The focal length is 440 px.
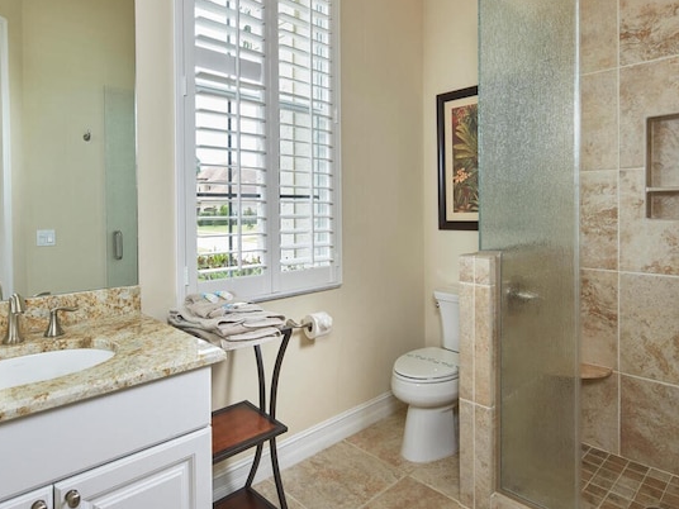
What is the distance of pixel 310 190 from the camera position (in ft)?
7.06

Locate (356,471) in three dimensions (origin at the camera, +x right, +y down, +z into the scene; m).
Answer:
(0.08, 1.04, 2.13)

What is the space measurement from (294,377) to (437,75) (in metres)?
2.03

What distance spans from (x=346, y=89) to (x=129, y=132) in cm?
118

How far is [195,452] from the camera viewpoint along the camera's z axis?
1197 millimetres

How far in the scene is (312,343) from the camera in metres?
2.24

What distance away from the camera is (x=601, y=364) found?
7.30ft

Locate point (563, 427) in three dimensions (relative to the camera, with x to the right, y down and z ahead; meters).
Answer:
(0.83, 0.65, 1.66)

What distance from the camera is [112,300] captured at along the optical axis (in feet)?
5.12

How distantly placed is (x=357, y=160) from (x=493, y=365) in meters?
1.27

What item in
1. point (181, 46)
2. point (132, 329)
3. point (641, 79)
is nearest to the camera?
point (132, 329)

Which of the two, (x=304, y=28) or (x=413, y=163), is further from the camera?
(x=413, y=163)

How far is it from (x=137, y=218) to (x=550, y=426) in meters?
1.75

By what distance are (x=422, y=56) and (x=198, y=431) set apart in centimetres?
256

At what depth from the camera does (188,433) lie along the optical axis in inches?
46.6

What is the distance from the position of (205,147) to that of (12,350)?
0.95 metres

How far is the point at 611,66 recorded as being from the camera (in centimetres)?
211

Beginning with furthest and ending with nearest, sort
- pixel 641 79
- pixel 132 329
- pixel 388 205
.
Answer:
1. pixel 388 205
2. pixel 641 79
3. pixel 132 329

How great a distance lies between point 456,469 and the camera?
7.02ft

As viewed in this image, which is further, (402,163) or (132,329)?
(402,163)

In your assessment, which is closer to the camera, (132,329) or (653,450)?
(132,329)

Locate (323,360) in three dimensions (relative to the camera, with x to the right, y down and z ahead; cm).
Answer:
(-8, 55, 230)

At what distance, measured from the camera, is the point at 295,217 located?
6.83 feet
